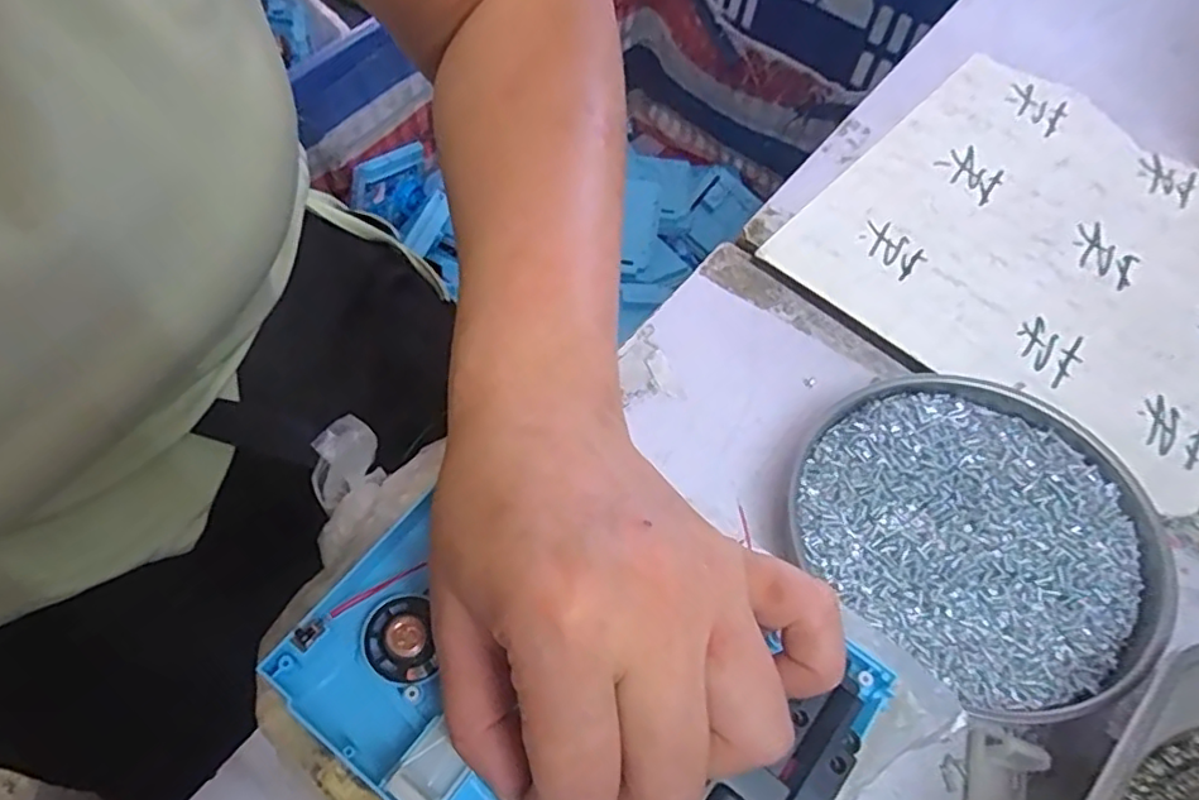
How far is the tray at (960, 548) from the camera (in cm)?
28.1
